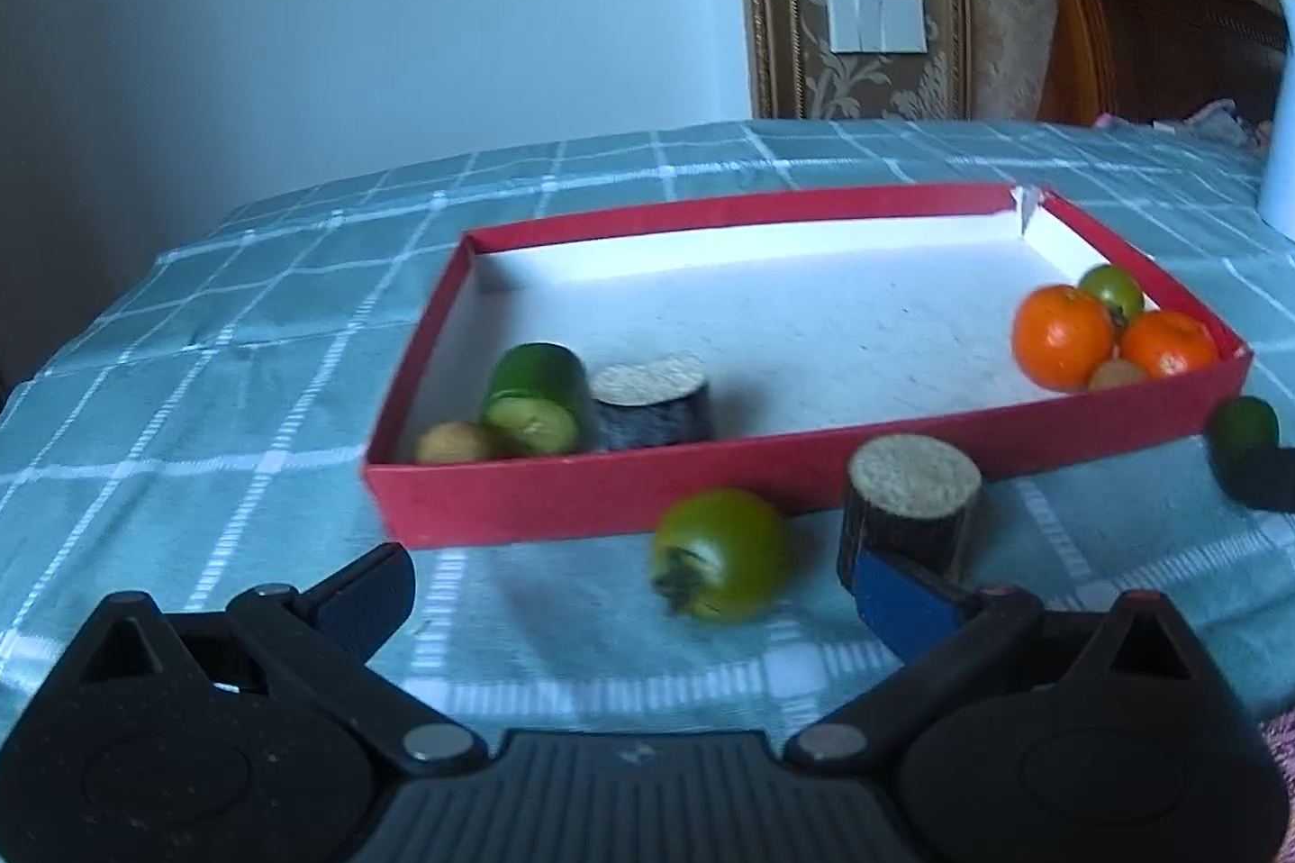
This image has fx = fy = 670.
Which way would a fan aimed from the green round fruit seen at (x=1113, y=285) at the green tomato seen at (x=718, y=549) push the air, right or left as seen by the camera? Left.
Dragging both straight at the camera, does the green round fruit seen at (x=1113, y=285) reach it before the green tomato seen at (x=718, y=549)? No.
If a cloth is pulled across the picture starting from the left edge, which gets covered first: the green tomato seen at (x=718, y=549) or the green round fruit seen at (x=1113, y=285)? The green tomato.
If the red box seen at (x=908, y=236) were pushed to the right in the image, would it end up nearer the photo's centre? No.
